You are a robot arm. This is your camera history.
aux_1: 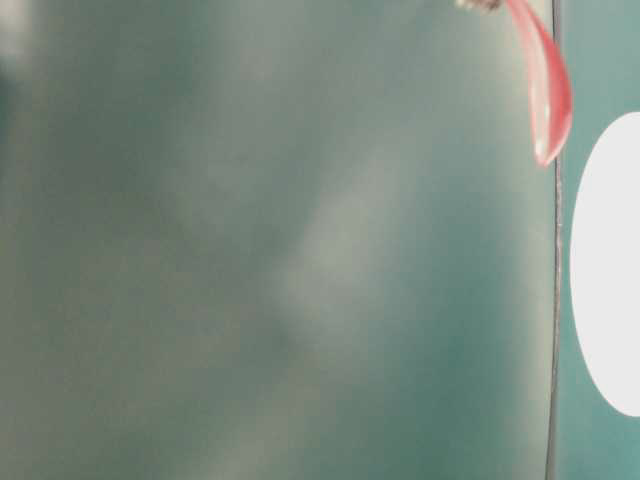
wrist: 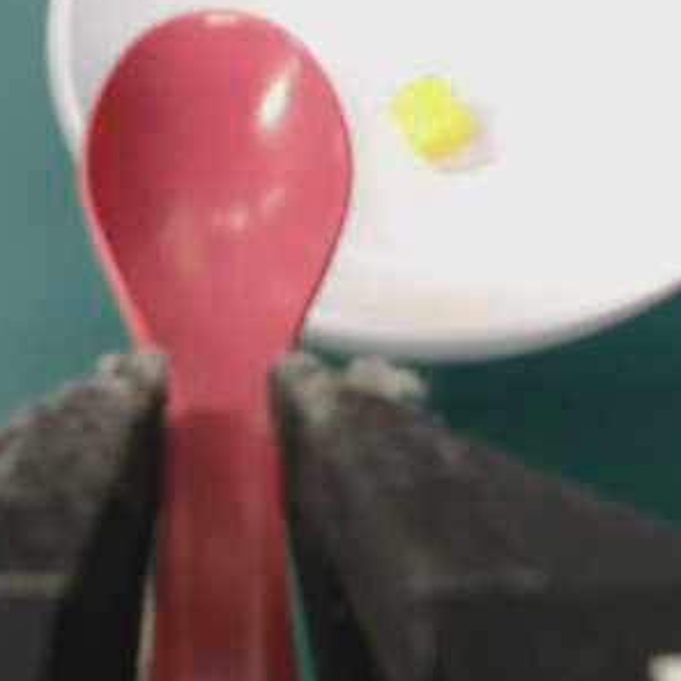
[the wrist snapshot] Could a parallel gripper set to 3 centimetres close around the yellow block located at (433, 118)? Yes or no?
Yes.

